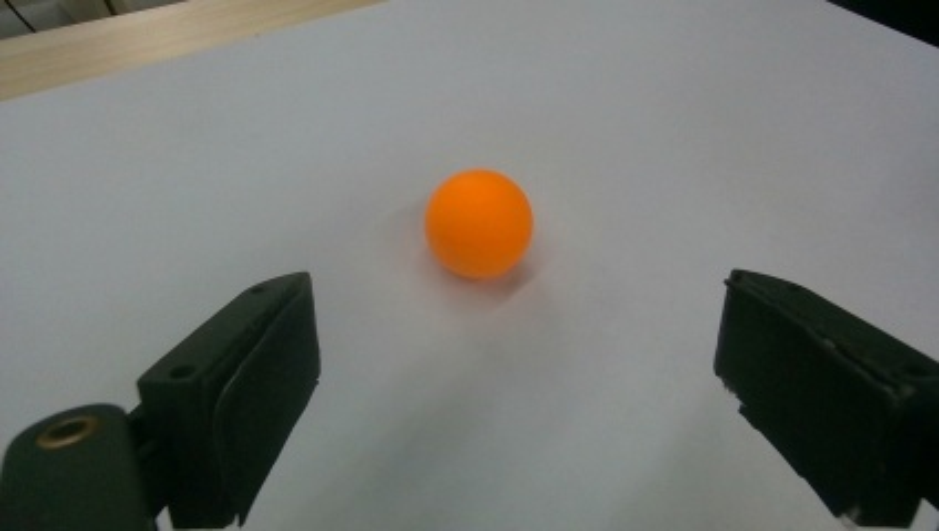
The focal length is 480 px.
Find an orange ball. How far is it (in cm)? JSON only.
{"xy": [477, 215], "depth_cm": 16.4}
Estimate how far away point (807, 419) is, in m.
0.061
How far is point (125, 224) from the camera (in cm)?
18.6
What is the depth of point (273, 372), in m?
0.078
